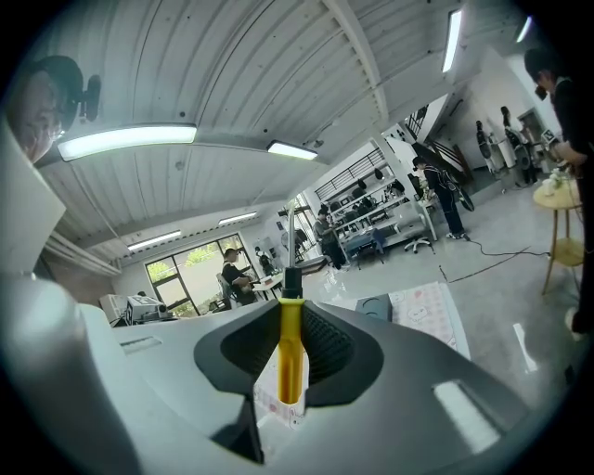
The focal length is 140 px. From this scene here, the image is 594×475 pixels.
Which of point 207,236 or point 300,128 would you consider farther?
point 207,236

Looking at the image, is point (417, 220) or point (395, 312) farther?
point (417, 220)

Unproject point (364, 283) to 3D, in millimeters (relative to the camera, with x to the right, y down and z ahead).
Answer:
(1238, 861, 2278)

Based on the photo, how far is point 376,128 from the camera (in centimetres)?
259.2

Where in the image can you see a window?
[191, 264]

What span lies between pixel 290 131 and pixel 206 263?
16.145 ft

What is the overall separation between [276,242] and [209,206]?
3334mm

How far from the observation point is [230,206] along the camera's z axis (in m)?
3.383

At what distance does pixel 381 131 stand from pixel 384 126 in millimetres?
135

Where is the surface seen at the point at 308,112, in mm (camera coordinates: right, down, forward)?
(218, -1866, 1753)

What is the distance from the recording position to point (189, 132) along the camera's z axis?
0.907 meters

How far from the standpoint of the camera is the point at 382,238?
2.667m

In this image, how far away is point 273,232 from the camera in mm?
6023

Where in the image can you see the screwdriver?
(292, 353)

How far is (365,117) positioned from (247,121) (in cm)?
251.3

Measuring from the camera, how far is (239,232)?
5353mm

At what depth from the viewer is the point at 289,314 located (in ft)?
0.332

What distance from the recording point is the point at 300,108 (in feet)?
5.273

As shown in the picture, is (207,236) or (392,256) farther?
(207,236)
